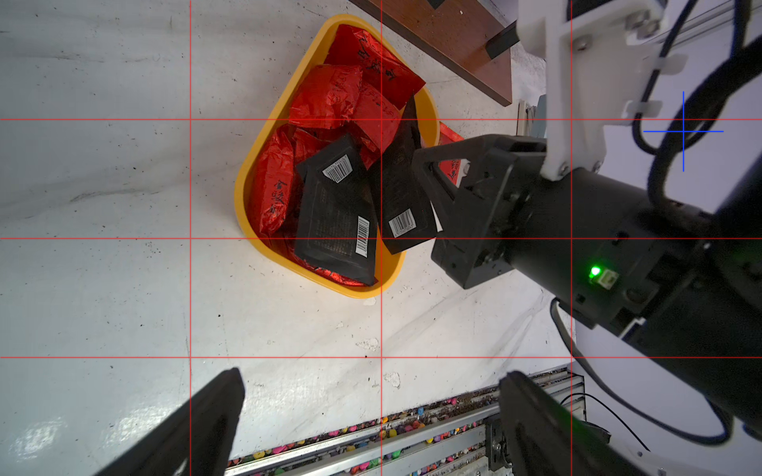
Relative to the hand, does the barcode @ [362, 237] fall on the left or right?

The barcode @ [362, 237] is positioned to the gripper's left.

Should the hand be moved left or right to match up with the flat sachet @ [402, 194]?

From the hand's current position, the flat sachet @ [402, 194] is to the right.

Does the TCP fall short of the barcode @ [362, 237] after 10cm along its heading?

yes

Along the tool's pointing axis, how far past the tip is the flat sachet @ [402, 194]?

Looking down the gripper's axis, the fingertips are behind the flat sachet @ [402, 194] by 16.2cm.

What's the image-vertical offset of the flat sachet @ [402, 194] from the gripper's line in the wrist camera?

In the gripper frame, the vertical correction needed to align with the flat sachet @ [402, 194] is 1.2cm up.

